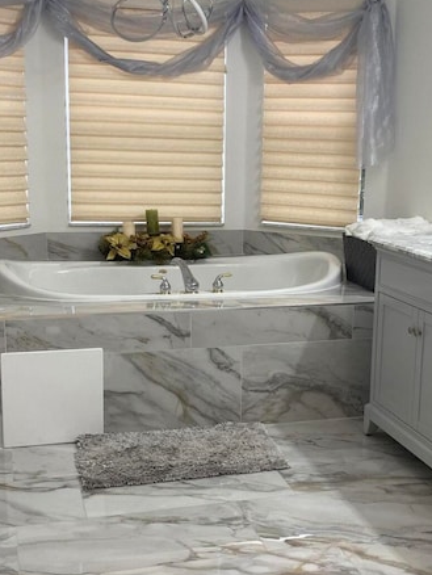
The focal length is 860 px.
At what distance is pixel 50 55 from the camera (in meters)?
4.57

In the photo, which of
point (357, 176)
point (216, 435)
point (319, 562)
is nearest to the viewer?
point (319, 562)

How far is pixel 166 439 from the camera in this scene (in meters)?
3.56

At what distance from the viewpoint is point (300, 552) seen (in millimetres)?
2701

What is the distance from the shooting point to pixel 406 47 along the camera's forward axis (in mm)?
4292

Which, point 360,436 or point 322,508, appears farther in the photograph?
point 360,436

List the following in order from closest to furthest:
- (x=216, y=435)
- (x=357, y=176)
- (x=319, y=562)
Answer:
1. (x=319, y=562)
2. (x=216, y=435)
3. (x=357, y=176)

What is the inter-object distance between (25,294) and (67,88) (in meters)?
1.33

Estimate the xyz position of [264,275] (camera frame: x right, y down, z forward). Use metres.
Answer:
(0.27, -0.07, 4.72)

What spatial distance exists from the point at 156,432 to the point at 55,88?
6.56 ft

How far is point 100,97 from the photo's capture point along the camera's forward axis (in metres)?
4.65

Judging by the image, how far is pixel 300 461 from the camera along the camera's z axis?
343 cm

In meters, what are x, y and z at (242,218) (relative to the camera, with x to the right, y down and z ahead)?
(0.15, -0.39, 4.90)

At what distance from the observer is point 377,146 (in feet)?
14.3

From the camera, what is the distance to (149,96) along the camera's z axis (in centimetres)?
470

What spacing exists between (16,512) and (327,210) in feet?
7.93

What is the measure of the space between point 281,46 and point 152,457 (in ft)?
7.85

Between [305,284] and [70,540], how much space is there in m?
2.12

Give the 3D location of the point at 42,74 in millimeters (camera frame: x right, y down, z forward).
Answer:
(-900, -1109, 4582)

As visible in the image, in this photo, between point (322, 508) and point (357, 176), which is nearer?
point (322, 508)

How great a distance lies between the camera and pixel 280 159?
4.75m

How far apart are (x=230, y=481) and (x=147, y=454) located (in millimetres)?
366

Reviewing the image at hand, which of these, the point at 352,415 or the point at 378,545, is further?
the point at 352,415
